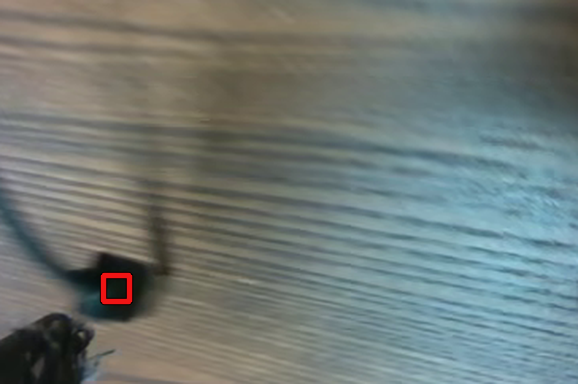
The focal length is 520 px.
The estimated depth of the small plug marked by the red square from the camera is 153 mm.
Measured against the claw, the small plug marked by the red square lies left.
